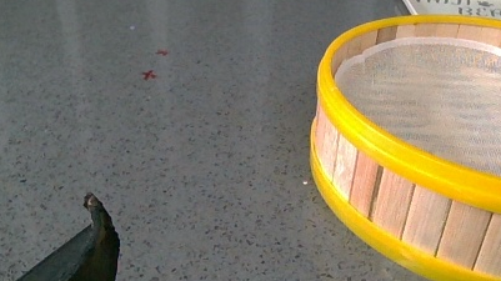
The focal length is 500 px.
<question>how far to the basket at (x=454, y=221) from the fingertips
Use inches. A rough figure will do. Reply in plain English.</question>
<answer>The distance from the fingertips to the basket at (x=454, y=221) is 6 inches.</answer>
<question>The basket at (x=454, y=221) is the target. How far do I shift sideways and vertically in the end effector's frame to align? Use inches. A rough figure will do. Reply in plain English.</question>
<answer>Aligning the claw with the basket at (x=454, y=221) in the end effector's frame takes 3 inches right and 3 inches down.</answer>
